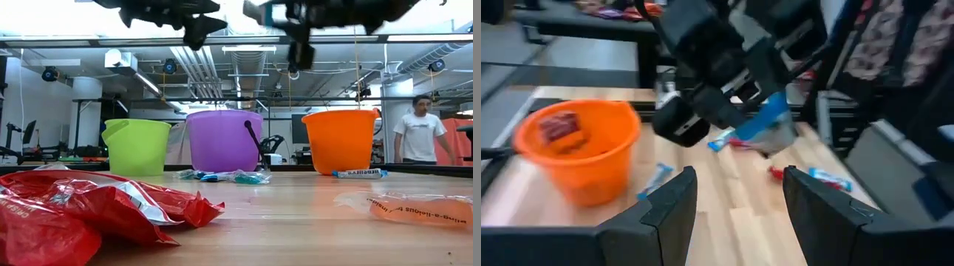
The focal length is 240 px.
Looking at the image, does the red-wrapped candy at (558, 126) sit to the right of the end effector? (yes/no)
no
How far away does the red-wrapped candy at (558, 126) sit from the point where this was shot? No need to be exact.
I'd estimate 41 cm.
